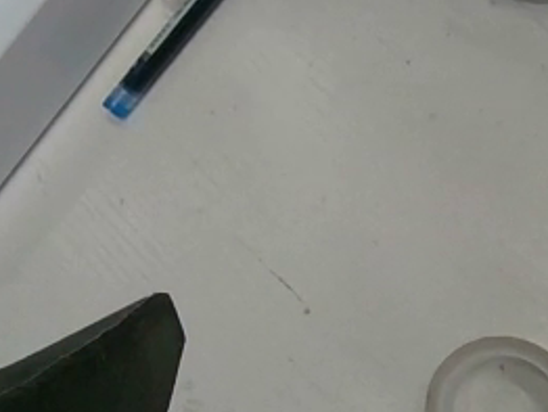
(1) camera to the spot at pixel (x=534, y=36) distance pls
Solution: 28.5 cm
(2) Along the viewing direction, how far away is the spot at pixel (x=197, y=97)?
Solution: 33.5 cm
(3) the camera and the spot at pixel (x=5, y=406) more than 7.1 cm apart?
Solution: yes
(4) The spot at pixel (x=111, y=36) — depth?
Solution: 34.9 cm
